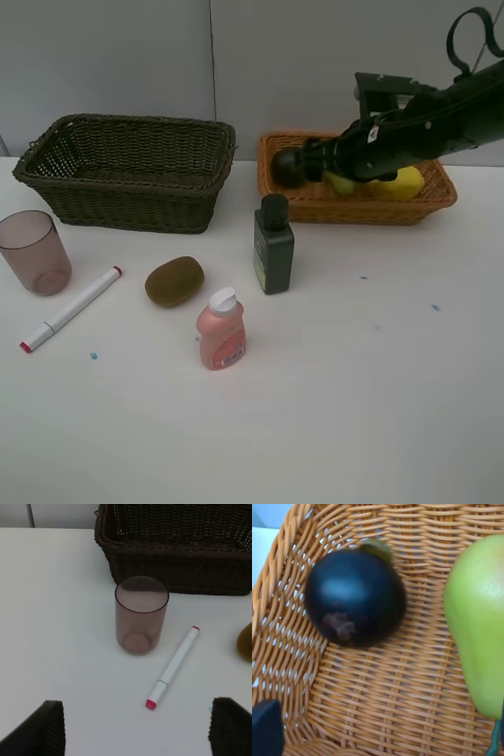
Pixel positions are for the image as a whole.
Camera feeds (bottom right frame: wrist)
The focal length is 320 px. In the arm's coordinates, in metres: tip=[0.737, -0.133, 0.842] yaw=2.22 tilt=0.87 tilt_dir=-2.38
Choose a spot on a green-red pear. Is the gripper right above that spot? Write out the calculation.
Green-red pear: pixel (500, 619)
Where the gripper would land: (402, 743)
Gap right in the image: about 0.055 m
Gap up in the image: about 0.049 m
Image right, in the arm's axes = (cos(yaw), sin(yaw)) = (cos(2.22), sin(2.22)) = (-0.605, 0.797)
Image up, in the arm's axes = (-sin(yaw), cos(yaw)) = (-0.797, -0.605)
Move = gap right * image right + gap up * image up = 0.055 * (-0.605, 0.797) + 0.049 * (-0.797, -0.605) = (-0.072, 0.014) m
New position = tip + move = (0.737, -0.133) + (-0.072, 0.014) = (0.665, -0.119) m
Distance to move = sqrt((-0.072)^2 + 0.014^2) = 0.073 m
Lined up (within 0.02 m)? 0.073 >= 0.02, so no
